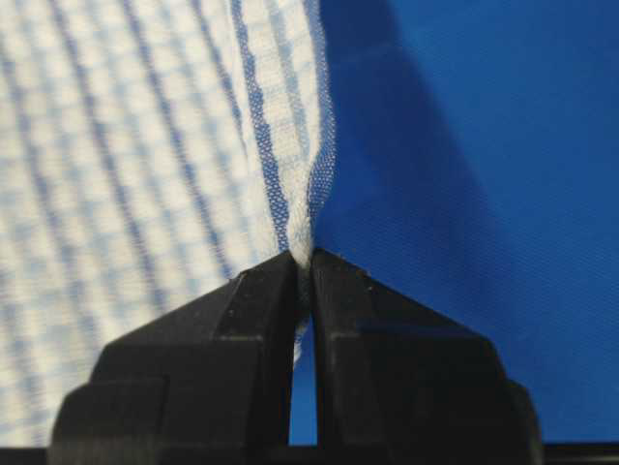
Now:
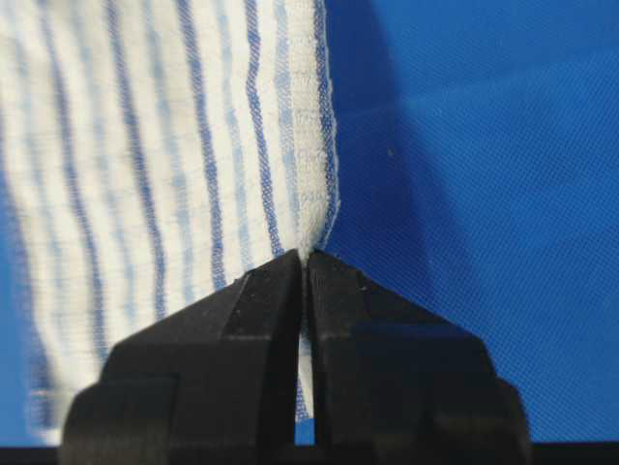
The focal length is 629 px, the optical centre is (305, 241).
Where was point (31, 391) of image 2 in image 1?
out of view
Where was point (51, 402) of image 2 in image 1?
out of view
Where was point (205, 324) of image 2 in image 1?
on the gripper
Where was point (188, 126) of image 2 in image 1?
out of view
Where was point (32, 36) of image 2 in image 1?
out of view
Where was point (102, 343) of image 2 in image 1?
out of view
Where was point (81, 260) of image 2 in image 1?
out of view
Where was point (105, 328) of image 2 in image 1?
out of view
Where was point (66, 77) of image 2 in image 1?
out of view
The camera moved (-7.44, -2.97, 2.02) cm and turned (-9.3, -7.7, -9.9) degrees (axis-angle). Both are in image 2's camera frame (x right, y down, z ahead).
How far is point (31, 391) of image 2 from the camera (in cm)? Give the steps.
Match in image 1: out of view, so can't triangulate
Depth ≈ 21.9 cm
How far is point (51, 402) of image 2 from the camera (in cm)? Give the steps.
Match in image 1: out of view, so can't triangulate
Depth ≈ 21.7 cm
